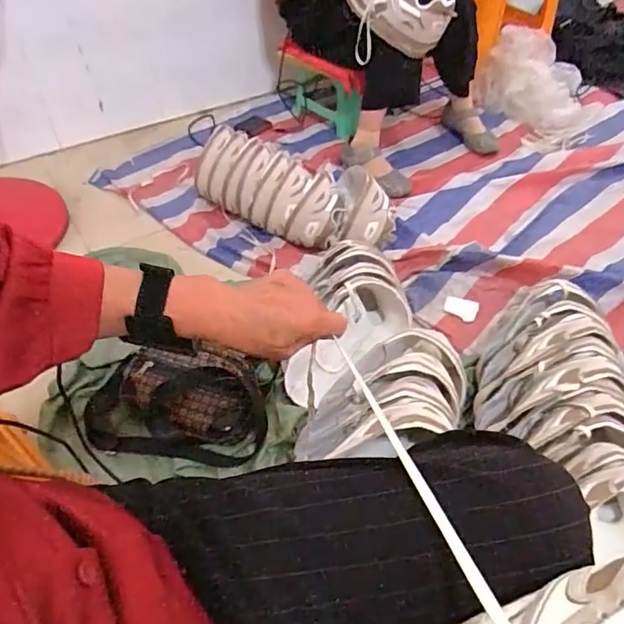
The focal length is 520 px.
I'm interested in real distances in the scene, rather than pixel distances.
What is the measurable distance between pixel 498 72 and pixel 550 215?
0.583 metres

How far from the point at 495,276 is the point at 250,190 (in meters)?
0.579

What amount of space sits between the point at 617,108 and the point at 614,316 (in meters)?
0.998

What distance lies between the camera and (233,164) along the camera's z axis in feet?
4.184

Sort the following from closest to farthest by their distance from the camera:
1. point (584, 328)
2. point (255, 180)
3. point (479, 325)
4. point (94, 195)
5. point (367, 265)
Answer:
point (584, 328) < point (367, 265) < point (479, 325) < point (255, 180) < point (94, 195)

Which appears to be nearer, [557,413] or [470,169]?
[557,413]

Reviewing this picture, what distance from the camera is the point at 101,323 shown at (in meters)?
0.411

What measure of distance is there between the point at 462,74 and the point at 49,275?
4.336ft

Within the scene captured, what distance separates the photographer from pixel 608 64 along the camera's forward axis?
1834 millimetres

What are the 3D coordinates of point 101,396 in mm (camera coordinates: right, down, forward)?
(-374, 150, 922)

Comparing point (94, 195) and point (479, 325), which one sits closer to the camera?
point (479, 325)

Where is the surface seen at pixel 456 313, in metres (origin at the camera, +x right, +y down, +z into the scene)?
(0.302, 0.002, 1.070)

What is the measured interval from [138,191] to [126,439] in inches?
32.95

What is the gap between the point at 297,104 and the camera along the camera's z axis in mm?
1715

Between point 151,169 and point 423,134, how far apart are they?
82.3cm

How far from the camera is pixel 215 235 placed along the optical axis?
50.13 inches

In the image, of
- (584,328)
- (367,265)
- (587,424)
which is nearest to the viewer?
(587,424)

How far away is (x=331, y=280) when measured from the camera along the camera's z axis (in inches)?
37.10

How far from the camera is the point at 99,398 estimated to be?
0.925m

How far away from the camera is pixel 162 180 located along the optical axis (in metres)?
1.503

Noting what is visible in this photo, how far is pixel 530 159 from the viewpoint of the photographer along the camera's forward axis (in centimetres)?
142.4

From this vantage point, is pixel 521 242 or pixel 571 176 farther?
pixel 571 176

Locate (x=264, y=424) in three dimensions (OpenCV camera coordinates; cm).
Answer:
(-7.7, 18.1, 83.2)
